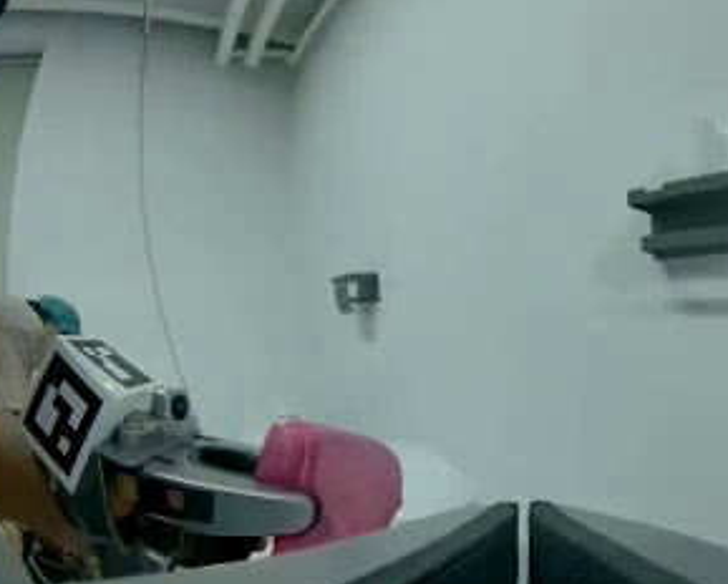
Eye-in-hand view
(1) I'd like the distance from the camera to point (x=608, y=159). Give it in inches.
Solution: 21.4 in.
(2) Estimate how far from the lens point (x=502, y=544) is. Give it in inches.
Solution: 3.3 in or so.
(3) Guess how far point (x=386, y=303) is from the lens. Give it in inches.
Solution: Around 51.4 in.
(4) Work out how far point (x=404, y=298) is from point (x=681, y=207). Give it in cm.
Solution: I'd say 87.1 cm.
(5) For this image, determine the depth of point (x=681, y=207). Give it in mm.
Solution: About 395 mm.
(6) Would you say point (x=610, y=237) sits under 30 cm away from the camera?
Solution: no
